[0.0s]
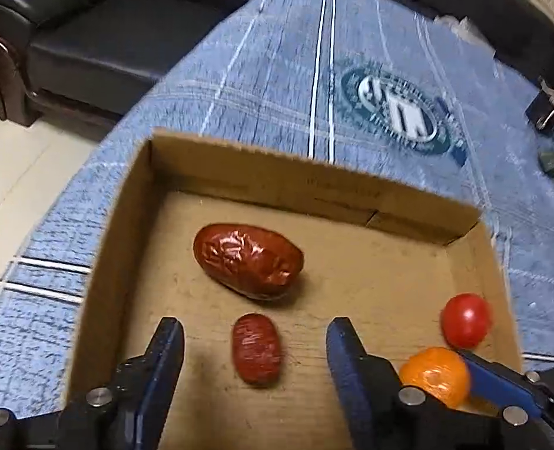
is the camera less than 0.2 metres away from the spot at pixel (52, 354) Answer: yes
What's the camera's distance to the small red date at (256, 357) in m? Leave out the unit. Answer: 0.132
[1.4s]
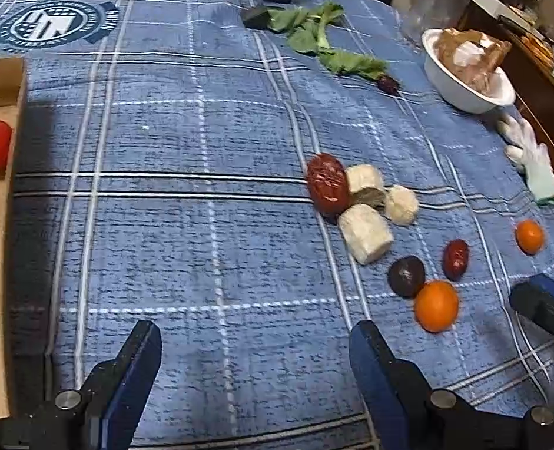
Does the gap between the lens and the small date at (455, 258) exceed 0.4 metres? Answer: no
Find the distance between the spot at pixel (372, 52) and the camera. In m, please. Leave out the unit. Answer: 0.433
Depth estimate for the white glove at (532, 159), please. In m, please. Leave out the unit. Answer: 0.377
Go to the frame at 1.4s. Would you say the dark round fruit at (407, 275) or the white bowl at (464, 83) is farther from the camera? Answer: white bowl
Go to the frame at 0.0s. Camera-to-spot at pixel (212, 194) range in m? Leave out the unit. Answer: 0.186
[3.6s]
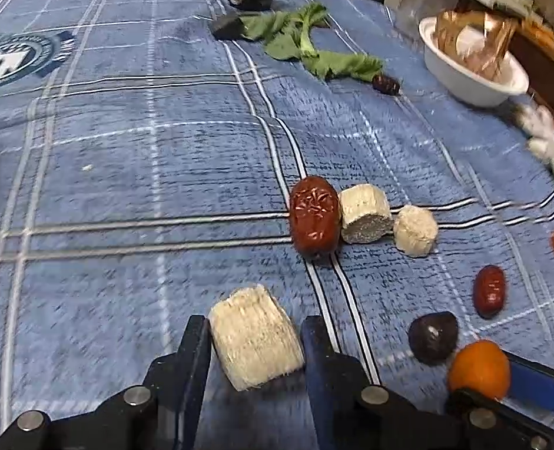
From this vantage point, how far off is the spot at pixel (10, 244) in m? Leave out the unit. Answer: 0.143
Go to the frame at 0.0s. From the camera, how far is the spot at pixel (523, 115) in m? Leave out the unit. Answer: 0.427
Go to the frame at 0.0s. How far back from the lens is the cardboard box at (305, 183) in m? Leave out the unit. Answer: 0.181
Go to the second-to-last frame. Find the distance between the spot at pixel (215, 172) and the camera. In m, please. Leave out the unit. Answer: 0.229
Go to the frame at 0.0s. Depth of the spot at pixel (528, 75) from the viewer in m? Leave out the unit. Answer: 1.025
